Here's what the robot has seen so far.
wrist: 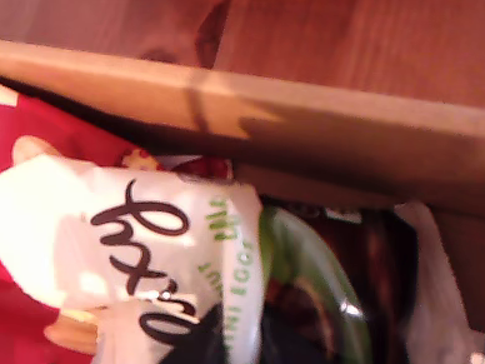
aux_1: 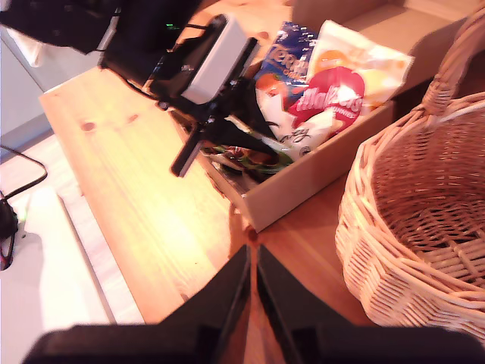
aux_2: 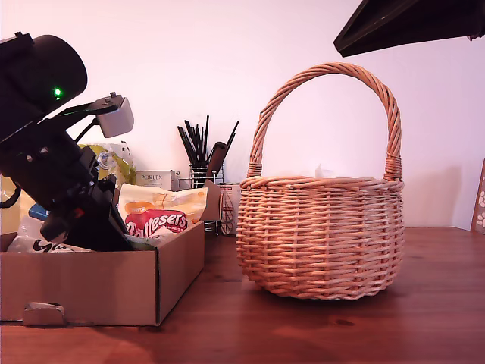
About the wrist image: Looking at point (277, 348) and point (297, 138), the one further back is point (297, 138).
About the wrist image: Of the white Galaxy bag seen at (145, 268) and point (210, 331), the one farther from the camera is the white Galaxy bag seen at (145, 268).
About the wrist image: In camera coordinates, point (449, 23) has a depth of 178 mm.
